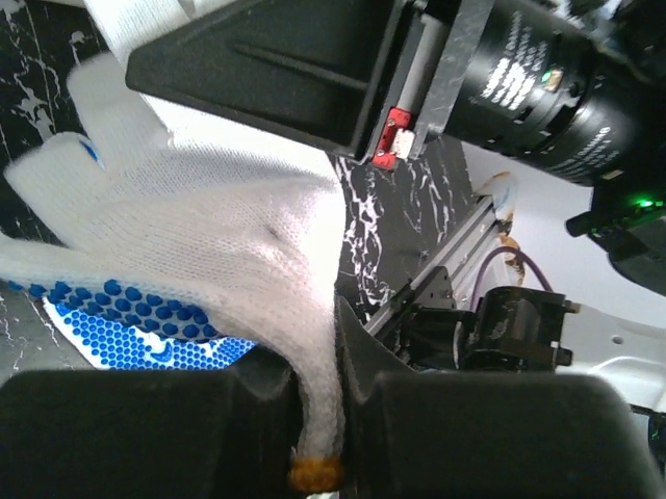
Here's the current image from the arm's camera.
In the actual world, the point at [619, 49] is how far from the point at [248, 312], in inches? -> In the real scene, the point at [619, 49] and the point at [248, 312] are separated by 6.5 in, point to point.
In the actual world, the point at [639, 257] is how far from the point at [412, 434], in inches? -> In the real scene, the point at [639, 257] and the point at [412, 434] are separated by 8.0 in, point to point.
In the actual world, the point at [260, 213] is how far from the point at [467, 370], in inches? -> In the real scene, the point at [260, 213] and the point at [467, 370] are separated by 11.4 in, point to point.
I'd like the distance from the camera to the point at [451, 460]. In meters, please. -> The point at [451, 460] is at a depth of 0.030 m.
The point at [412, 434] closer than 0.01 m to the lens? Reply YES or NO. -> NO
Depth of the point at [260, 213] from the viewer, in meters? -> The point at [260, 213] has a depth from the camera of 0.136 m.
